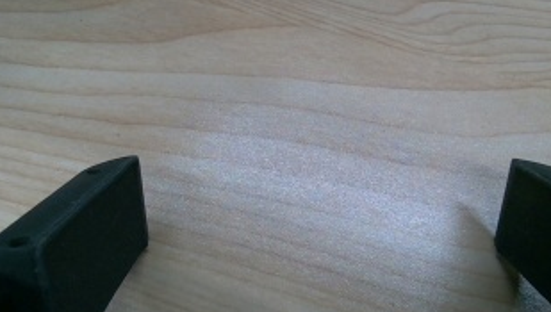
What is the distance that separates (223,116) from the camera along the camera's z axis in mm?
88

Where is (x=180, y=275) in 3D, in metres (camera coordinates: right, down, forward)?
(-0.017, 0.022, 0.073)

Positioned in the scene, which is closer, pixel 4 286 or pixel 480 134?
pixel 4 286

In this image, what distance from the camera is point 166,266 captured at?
73 millimetres

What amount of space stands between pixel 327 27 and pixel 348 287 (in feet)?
0.209

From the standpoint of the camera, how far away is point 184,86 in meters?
0.091

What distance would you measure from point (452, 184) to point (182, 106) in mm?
61

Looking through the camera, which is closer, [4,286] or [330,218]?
[4,286]

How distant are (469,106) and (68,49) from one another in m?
0.098

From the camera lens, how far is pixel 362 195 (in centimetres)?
7.9

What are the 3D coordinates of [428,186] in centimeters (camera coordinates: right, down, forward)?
(3.2, 0.6, 7.9)

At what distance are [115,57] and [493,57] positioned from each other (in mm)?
93

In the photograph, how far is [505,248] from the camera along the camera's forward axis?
0.069m

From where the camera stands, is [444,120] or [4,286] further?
[444,120]

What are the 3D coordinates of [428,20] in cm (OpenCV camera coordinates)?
(4.0, -3.5, 9.9)

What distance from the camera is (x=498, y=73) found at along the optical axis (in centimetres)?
9.1

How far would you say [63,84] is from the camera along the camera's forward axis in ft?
0.304

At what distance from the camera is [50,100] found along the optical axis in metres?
0.091

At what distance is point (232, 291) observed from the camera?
0.071 m

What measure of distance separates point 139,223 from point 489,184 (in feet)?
0.224

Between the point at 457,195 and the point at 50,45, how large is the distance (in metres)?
0.102
